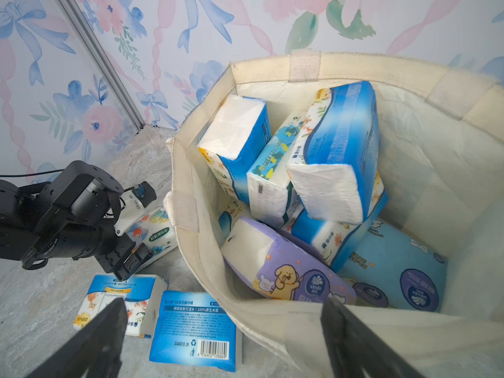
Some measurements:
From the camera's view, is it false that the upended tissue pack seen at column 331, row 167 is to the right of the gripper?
no
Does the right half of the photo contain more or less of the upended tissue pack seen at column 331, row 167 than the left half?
more
